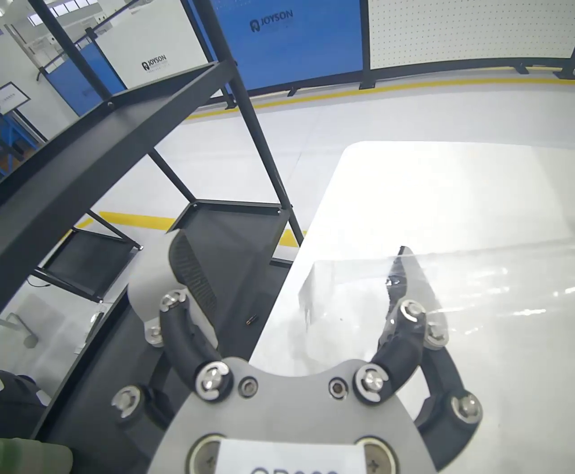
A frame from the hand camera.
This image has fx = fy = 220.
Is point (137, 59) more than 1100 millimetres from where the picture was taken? yes
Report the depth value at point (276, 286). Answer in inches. roughly 34 inches
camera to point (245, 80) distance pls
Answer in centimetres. roughly 201 centimetres
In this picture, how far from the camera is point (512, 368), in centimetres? roughly 14 centimetres
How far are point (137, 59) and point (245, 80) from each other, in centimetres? roughly 120 centimetres
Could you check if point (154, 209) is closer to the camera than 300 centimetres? yes
